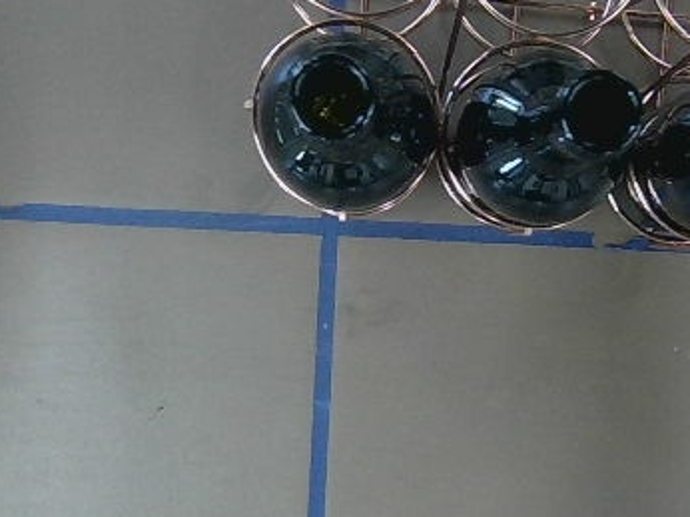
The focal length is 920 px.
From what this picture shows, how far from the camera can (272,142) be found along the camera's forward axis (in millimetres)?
376

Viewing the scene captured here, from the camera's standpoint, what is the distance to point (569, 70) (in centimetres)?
36.5

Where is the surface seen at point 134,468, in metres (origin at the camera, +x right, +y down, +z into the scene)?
(-0.122, 0.122, 0.549)

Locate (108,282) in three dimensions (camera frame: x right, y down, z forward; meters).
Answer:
(-0.134, 0.014, 0.547)

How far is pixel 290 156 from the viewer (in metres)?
0.371

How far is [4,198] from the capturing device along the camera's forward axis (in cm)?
54.8

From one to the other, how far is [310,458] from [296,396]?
0.123 feet

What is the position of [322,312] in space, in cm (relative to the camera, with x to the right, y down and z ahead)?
(-1.3, 3.1, 54.0)

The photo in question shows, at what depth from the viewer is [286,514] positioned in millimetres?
544

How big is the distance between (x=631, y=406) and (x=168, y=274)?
0.281m

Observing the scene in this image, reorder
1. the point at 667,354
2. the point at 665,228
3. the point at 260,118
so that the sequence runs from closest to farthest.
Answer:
1. the point at 260,118
2. the point at 665,228
3. the point at 667,354

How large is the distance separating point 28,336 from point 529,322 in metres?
0.289

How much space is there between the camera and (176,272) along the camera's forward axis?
1.785 ft

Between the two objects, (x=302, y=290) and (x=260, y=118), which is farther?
(x=302, y=290)

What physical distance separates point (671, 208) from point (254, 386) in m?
0.265

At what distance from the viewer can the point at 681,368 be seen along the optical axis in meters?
0.528

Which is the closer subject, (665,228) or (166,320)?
(665,228)

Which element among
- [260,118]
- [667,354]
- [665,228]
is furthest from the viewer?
[667,354]

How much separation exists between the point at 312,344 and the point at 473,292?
0.325ft

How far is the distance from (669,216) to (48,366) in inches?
14.04

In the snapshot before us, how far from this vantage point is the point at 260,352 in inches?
21.37

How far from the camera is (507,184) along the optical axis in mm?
373
